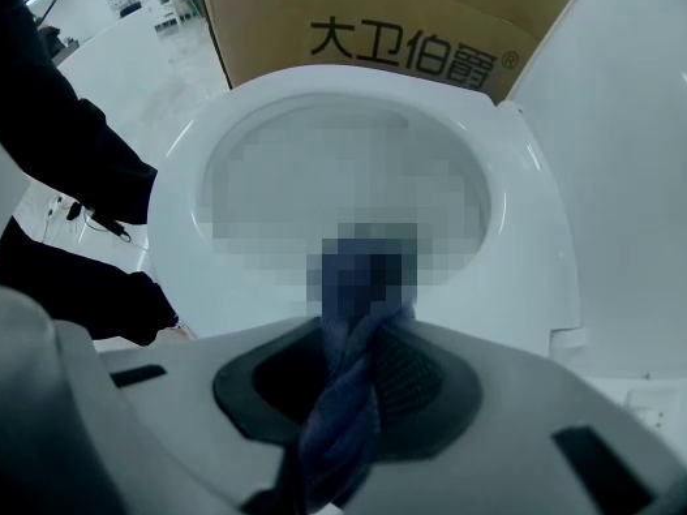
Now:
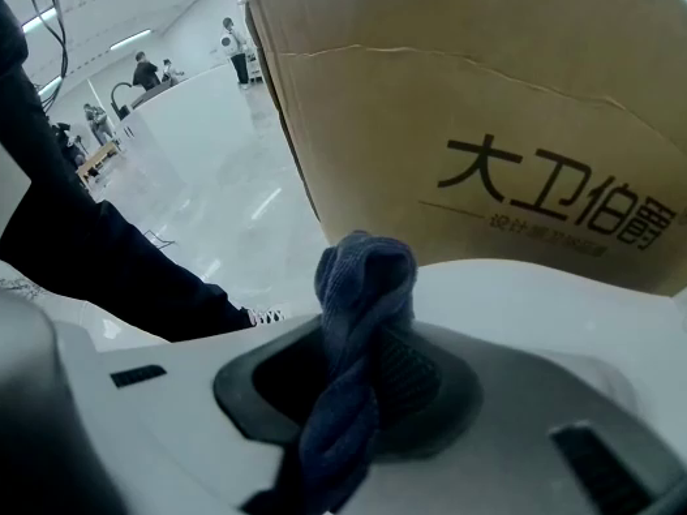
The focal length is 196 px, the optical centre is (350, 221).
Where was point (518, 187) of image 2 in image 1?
[358, 46]
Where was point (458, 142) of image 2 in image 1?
[316, 23]
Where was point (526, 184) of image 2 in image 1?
[362, 43]
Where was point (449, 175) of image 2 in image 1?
[316, 45]
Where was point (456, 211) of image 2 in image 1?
hidden
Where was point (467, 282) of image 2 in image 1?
[308, 72]
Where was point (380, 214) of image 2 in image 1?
hidden
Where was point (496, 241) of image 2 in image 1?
hidden
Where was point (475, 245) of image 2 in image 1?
hidden
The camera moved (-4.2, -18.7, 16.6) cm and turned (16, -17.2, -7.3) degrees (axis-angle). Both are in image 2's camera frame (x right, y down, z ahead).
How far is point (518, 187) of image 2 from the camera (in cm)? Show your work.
In image 1: (358, 46)
Lens distortion: too large to triangulate
Depth by eye ≈ 18.2 cm
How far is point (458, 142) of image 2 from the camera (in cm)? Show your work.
In image 1: (316, 23)
Lens distortion: too large to triangulate
Depth by eye ≈ 18.5 cm
